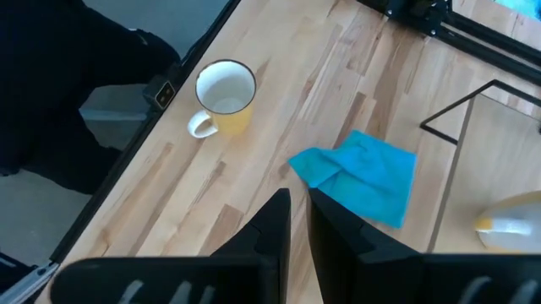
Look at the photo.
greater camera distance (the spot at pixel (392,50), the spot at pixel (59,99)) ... the spot at pixel (59,99)
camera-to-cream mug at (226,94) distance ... 18.3 inches
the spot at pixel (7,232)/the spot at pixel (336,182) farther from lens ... the spot at pixel (7,232)
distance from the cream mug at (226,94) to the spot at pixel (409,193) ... 14.8 inches
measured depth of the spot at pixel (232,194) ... 19.2 inches
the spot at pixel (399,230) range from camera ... 19.7 inches
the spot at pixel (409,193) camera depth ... 19.9 inches
